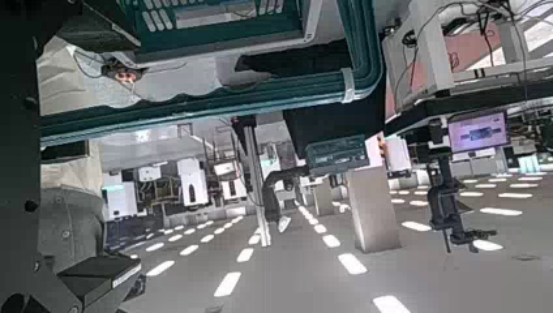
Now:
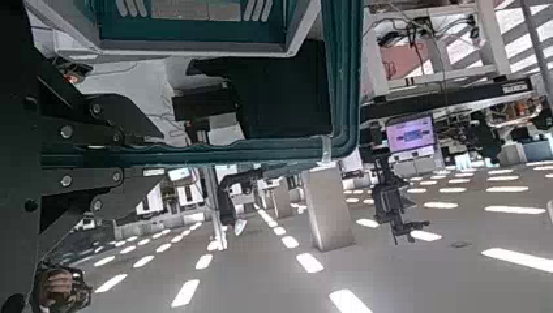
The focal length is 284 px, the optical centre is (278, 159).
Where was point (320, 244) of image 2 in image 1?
[363, 245]
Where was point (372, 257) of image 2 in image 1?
[420, 263]
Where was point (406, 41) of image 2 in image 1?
[475, 27]
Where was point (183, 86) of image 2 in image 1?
[232, 82]
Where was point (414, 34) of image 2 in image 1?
[485, 19]
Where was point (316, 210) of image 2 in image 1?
[359, 209]
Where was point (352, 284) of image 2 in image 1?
[399, 291]
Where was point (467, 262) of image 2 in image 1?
[537, 279]
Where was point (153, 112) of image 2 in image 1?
hidden
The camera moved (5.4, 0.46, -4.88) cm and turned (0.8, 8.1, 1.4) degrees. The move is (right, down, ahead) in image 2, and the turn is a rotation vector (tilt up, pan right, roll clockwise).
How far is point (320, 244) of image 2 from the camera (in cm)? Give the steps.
Match in image 1: (363, 245)
Lens distortion: small
Without the rotation = (363, 245) rotated by (-0.8, -8.1, -1.4) degrees = (323, 245)
Shift in x = 323 - 320 = 3 px, too small to triangulate
Depth ≈ 502.6 cm
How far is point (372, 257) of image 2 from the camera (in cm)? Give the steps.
Match in image 1: (420, 263)
Lens distortion: small
Without the rotation = (420, 263) rotated by (-0.8, -8.1, -1.4) degrees = (376, 259)
Shift in x = 376 - 372 = 4 px, too small to triangulate
Depth ≈ 423.3 cm
